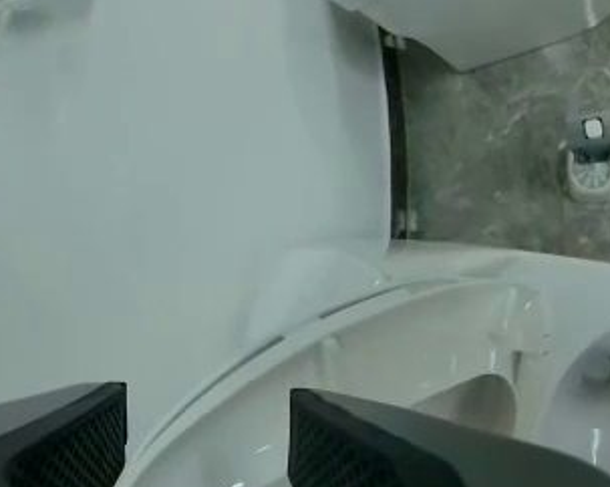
What's the depth of the point at (x=254, y=19) in this frame? Tell me briefly. 51.7 cm or so.
Of the point at (x=143, y=11) and the point at (x=395, y=198), which sits deeper in the scene? Tell me briefly. The point at (x=395, y=198), I'd say.
Where along the depth axis is the point at (x=41, y=119), counting from the camera? Tell me briefly. That's 28.0 cm.
What's the as-the-crow-flies distance from the point at (x=288, y=186) to the point at (x=198, y=226)? Tell me briefly. 20.0 cm or so.
Give the depth of the point at (x=198, y=226) relative to the camera. Tell me briefly. Roughly 45.2 cm from the viewpoint.
Which one is closer up, the point at (x=288, y=186) or the point at (x=204, y=97)? Tell me briefly. Pretty sure it's the point at (x=204, y=97).
